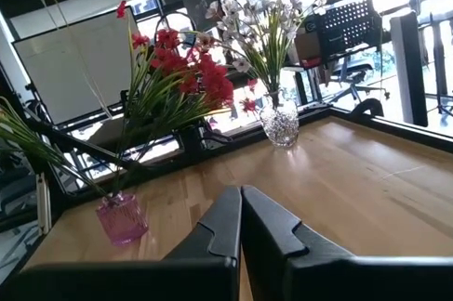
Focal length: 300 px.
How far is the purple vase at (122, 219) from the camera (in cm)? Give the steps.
Physical size ≈ 8.4 cm
Endpoints: (112, 196), (132, 241)
Size in the image = √((132 − 112)² + (241 − 196)²) = 49 px
Depth = focal length × physical size ÷ size in the image = 300 × 8.4 ÷ 49 = 51.4 cm
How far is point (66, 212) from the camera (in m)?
0.737
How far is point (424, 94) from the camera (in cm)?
229.9
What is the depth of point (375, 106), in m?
0.683
